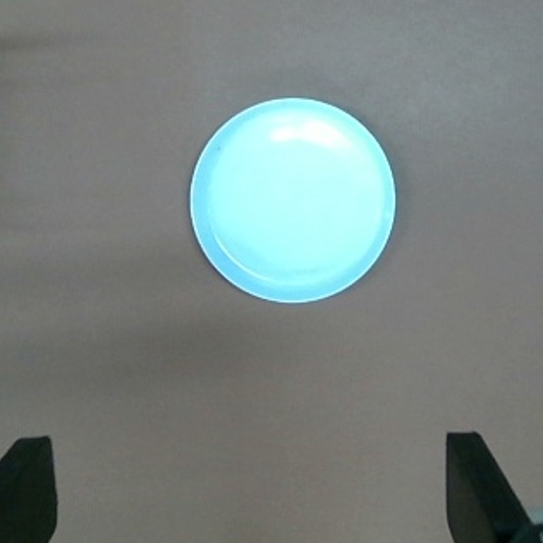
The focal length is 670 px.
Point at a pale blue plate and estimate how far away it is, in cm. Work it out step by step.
Position in the image: (294, 200)
Opposite edges: (189, 201), (396, 201)
Size in pixels = 396 - 189 = 207 px
Actual size ≈ 18.7 cm
Distance from the camera = focal length × actual size / size in pixels = 670 × 18.7 / 207 = 60.5 cm
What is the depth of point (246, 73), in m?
0.60
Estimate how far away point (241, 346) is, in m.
0.62
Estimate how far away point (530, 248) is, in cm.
61.8
